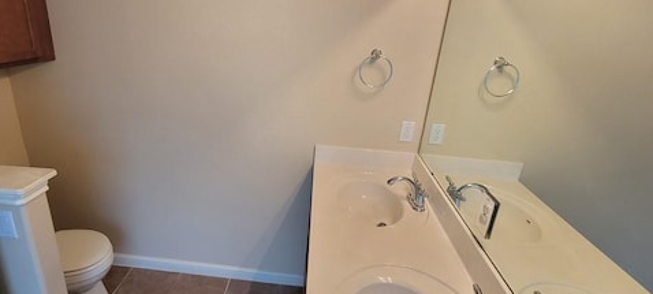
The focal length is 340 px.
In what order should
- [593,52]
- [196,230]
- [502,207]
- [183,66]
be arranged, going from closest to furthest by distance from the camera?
1. [593,52]
2. [502,207]
3. [183,66]
4. [196,230]

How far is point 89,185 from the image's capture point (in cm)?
189

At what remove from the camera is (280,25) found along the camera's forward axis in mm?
1612

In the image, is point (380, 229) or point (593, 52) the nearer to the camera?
point (593, 52)

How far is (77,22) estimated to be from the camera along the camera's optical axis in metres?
1.58

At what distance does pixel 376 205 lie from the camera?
1722mm

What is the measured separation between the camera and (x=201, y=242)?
204cm

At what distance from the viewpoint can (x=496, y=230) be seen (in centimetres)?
114

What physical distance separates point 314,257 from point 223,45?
1116 mm

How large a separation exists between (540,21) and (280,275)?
5.89 feet

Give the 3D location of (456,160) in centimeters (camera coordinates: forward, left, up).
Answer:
(163, -57, -6)

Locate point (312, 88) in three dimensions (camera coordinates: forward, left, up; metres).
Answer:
(1.72, 0.08, 0.29)

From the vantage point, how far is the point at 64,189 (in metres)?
1.90

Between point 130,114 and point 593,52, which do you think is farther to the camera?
point 130,114

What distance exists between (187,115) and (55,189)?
3.35 feet

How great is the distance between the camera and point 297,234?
202 cm

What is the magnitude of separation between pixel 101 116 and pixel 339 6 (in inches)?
54.5

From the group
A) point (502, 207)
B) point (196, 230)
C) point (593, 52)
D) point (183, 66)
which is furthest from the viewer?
point (196, 230)

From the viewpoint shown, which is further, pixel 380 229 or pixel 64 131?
pixel 64 131

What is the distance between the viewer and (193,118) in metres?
1.76

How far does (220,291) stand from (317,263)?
1213 mm

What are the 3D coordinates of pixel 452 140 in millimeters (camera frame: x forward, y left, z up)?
(1691, -577, 31)

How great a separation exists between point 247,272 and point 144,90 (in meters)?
1.24
